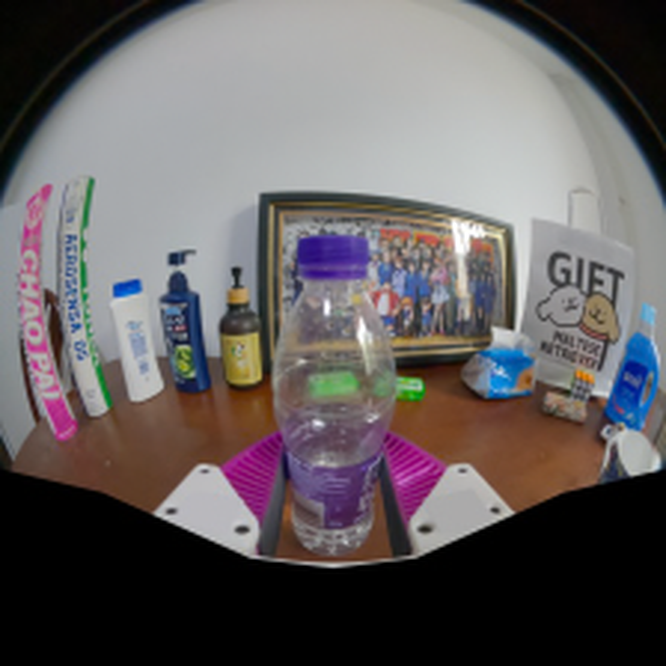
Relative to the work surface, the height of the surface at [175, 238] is 275 millimetres.
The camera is 221 millimetres above the work surface.
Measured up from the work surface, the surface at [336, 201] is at 326 millimetres.
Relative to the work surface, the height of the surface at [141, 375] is 44 millimetres.
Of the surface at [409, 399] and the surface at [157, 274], the surface at [409, 399] is lower.
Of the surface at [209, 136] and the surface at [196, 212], the surface at [209, 136] is higher.
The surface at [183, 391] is 0 millimetres above the work surface.
